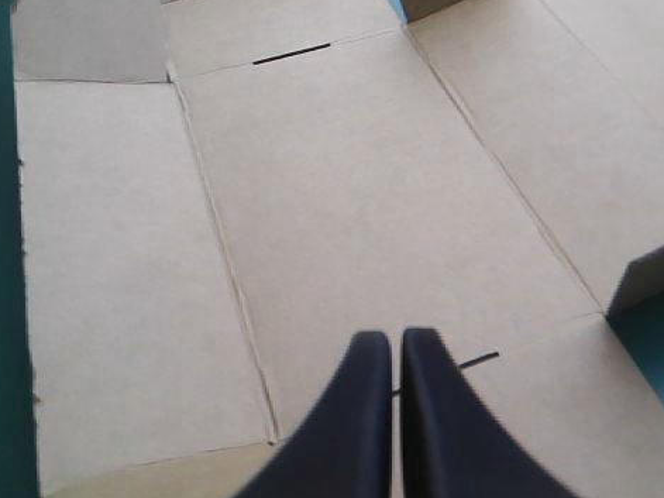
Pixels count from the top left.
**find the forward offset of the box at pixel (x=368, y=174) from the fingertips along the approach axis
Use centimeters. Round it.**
31 centimeters

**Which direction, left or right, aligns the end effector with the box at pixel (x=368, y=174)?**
Left

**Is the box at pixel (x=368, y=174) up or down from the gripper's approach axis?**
Down

